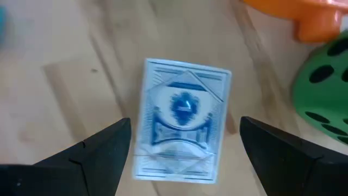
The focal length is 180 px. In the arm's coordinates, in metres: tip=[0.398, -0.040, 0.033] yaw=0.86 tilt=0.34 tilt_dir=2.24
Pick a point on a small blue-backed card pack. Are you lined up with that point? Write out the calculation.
Small blue-backed card pack: at (182, 128)
Where the gripper would land: (185, 121)
Error right in the image ≈ -0.002 m
Error up in the image ≈ -0.005 m
Image right, in the arm's axes = (cos(yaw), sin(yaw)) = (cos(0.86), sin(0.86)) = (0.652, 0.758)
Image up, in the arm's axes = (-sin(yaw), cos(yaw)) = (-0.758, 0.652)
Move = error right × image right + error up × image up = -0.002 × (0.652, 0.758) + (-0.005) × (-0.758, 0.652) = (0.002, -0.005) m
Goal = tip + move = (0.398, -0.040) + (0.002, -0.005) = (0.400, -0.045) m
Distance to move = √(0.002² + (-0.005)²) = 0.005 m
Lined up (within 0.02 m)? 0.005 < 0.02, so yes
